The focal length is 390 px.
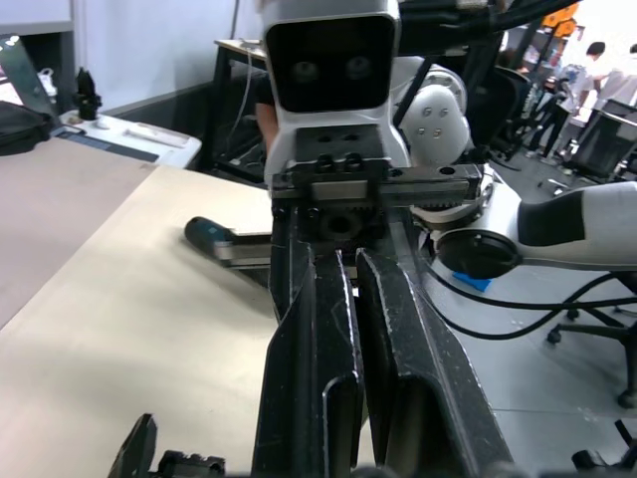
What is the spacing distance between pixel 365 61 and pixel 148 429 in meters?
0.152

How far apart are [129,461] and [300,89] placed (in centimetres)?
14.2

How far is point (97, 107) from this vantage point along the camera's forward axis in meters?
1.062

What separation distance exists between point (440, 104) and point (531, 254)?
156 millimetres

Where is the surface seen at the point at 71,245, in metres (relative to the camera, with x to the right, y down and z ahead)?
(-0.275, 0.011, 0.434)

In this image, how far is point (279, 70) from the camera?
0.133 m

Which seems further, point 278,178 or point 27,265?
point 27,265

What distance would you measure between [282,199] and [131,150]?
95.0cm

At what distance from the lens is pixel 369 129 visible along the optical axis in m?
0.150

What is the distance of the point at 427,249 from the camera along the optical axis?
0.347 m

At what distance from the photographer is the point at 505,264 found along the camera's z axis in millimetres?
311

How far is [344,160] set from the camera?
0.138 m

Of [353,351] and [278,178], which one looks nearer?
[353,351]

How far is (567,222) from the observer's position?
0.965 ft

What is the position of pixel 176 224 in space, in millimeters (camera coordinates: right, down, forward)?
(-186, -15, 520)

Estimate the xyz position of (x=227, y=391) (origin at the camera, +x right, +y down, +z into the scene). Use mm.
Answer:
(-75, 132, 329)

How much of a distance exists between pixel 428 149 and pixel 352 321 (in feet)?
0.658

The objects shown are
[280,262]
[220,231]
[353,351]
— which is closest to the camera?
[353,351]

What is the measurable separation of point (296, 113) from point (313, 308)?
0.328 ft

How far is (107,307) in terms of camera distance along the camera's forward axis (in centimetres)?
37.3

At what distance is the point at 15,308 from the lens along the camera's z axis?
0.346 m

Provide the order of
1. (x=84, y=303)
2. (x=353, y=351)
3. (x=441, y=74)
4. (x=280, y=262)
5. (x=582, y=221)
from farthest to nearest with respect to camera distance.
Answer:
(x=84, y=303), (x=582, y=221), (x=441, y=74), (x=280, y=262), (x=353, y=351)

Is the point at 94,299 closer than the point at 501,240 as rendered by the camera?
No
